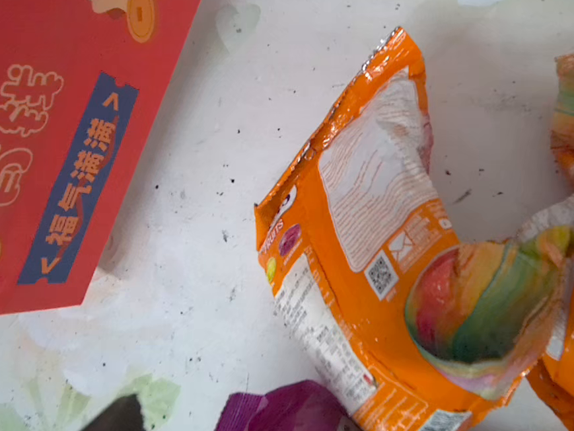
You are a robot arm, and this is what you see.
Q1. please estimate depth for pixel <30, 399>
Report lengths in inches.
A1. About 11.6in from the camera.

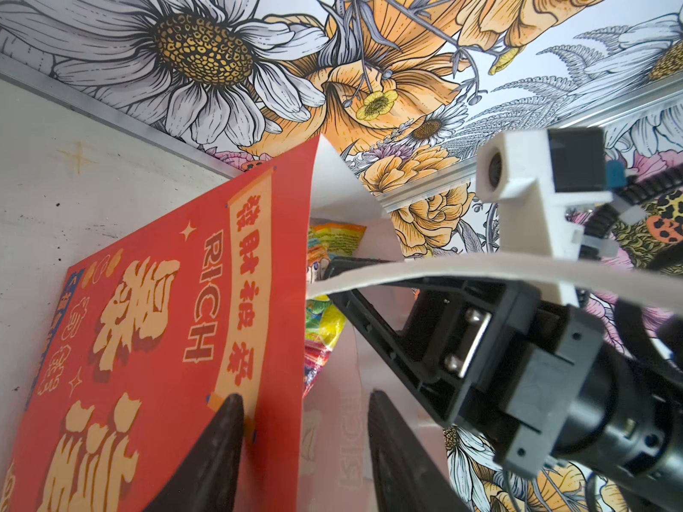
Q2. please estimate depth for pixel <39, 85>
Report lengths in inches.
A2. About 10.2in from the camera.

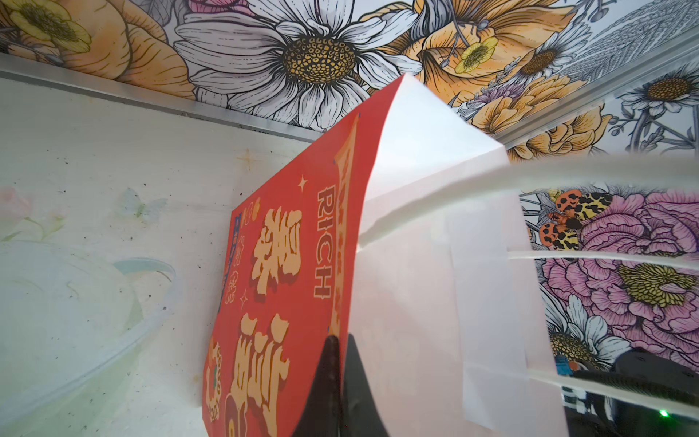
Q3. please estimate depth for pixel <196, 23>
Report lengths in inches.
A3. About 10.8in from the camera.

